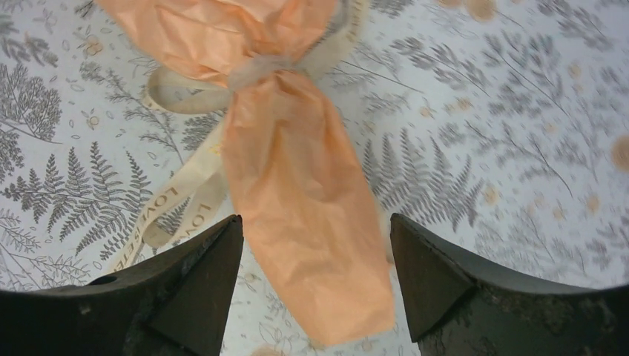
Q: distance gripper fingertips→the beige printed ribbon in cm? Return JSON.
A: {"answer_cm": 17.9}
